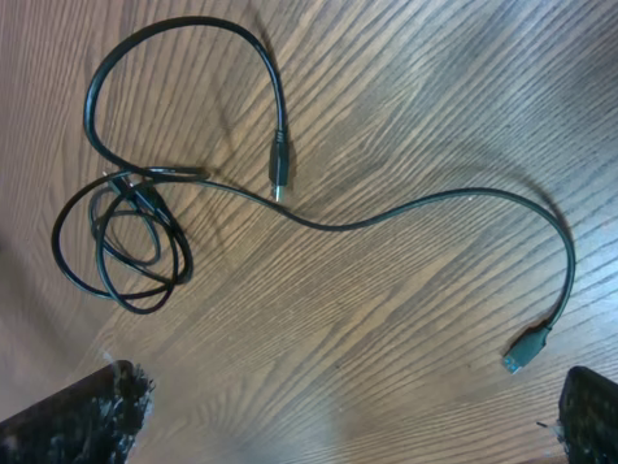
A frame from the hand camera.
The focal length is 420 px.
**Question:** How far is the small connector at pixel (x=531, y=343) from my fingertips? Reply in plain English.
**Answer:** The separation between the fingertips and the small connector at pixel (x=531, y=343) measures 8.7 in.

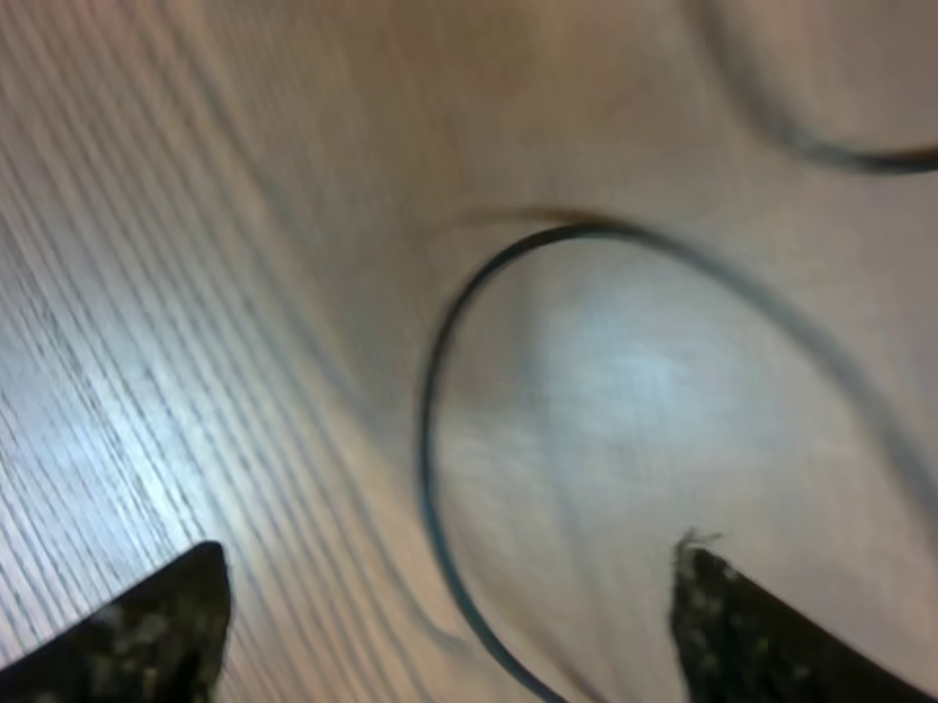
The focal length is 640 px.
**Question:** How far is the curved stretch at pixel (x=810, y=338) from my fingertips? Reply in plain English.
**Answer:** The separation between the fingertips and the curved stretch at pixel (x=810, y=338) measures 6.2 in.

